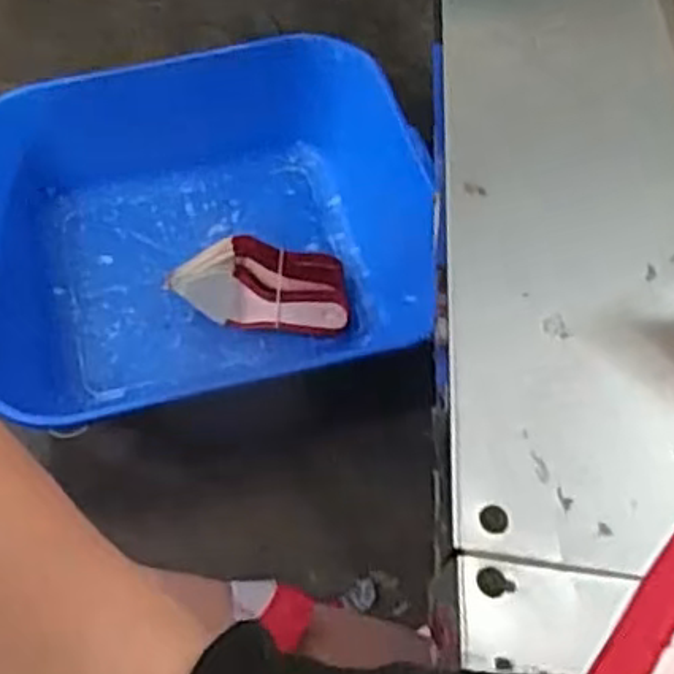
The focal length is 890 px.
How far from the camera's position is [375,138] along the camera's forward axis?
122.2cm

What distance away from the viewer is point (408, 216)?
1.207 metres

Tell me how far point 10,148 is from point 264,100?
378mm

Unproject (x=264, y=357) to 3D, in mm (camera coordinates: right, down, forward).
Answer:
(-100, 22, 1191)

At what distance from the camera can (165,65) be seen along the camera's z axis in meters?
1.191

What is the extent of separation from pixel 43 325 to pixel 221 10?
2.415ft

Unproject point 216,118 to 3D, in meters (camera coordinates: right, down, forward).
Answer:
(-0.177, -0.321, 1.252)

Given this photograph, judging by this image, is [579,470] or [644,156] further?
[644,156]

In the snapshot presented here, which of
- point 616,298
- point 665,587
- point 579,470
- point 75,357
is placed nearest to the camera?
point 665,587

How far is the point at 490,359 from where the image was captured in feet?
1.305

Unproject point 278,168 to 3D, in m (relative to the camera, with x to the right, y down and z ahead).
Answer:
(-0.089, -0.252, 1.296)

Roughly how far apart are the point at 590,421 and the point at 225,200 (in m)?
0.984

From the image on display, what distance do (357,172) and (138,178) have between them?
32.6cm

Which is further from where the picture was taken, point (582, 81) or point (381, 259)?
point (381, 259)

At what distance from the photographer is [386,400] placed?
3.369 ft

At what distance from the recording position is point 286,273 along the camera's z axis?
1178 mm

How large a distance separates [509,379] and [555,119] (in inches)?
6.88

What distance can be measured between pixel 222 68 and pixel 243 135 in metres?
0.108

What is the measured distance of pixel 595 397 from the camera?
1.277ft

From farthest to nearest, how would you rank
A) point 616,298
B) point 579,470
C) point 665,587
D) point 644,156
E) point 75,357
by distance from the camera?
point 75,357 → point 644,156 → point 616,298 → point 579,470 → point 665,587

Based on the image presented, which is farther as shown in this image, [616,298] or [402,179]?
[402,179]

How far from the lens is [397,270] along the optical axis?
1.198 metres

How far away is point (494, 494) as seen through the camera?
368mm
